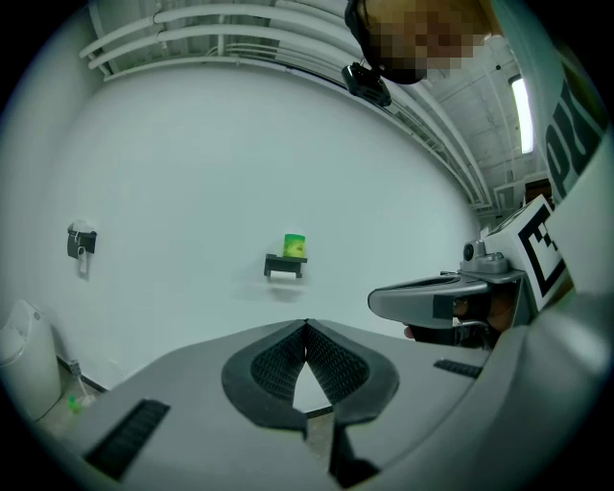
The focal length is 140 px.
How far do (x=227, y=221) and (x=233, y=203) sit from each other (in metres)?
0.085

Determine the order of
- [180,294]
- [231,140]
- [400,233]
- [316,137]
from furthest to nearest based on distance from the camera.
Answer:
[400,233]
[316,137]
[231,140]
[180,294]

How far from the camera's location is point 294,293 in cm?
68.6

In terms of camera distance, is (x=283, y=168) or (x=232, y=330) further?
(x=283, y=168)

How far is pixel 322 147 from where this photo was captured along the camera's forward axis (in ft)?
2.580

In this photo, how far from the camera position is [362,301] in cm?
82.2

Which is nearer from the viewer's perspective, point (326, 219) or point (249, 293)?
point (249, 293)

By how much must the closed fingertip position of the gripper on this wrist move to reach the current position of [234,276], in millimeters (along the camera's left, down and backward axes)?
(333, 82, -491)

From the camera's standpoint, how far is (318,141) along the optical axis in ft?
2.559

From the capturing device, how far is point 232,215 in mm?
608

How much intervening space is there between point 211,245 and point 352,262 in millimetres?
729

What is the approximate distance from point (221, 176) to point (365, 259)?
899mm

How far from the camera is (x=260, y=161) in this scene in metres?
0.657

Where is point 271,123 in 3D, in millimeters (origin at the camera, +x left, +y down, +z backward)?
(206, -723, -684)

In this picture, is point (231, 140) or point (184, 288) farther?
point (231, 140)

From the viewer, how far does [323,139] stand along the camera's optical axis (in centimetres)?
79.3

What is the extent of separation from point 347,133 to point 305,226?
788 mm

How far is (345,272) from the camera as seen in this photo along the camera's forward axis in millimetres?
790

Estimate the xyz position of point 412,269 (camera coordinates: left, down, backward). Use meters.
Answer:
(-0.850, 0.191, -1.020)

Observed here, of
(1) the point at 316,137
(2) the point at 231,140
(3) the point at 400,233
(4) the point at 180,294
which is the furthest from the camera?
(3) the point at 400,233

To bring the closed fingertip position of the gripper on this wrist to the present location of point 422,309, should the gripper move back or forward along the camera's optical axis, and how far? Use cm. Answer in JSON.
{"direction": "back", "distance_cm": 2.3}

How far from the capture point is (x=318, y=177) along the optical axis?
76.1cm

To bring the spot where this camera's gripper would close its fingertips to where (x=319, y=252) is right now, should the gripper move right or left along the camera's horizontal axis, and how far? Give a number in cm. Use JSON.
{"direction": "right", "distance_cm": 5.7}

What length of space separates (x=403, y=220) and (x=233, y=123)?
1.315 meters

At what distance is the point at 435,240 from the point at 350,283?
1.157 metres

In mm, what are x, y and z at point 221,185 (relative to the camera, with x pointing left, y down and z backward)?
(404, -287, -592)

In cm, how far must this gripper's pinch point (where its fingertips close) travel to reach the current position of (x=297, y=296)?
61.7
